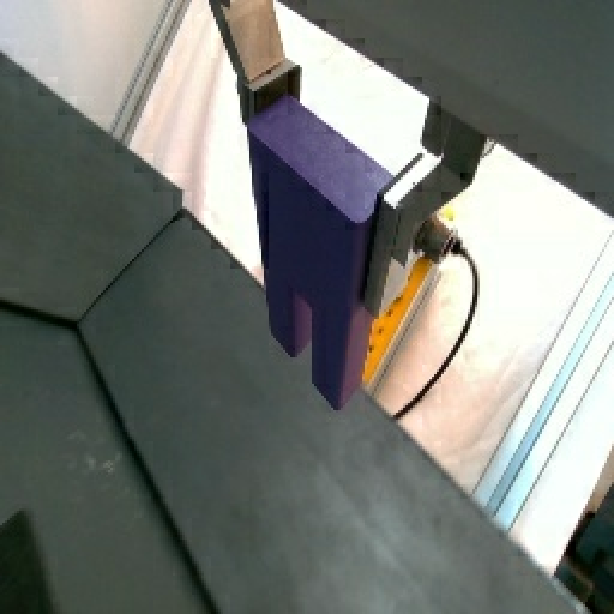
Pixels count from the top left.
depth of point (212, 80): 30.1 inches.
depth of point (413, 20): 2.6 inches.
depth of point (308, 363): 16.1 inches.
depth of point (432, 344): 18.4 inches.
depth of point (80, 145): 18.4 inches.
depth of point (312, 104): 25.5 inches.
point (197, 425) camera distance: 14.1 inches.
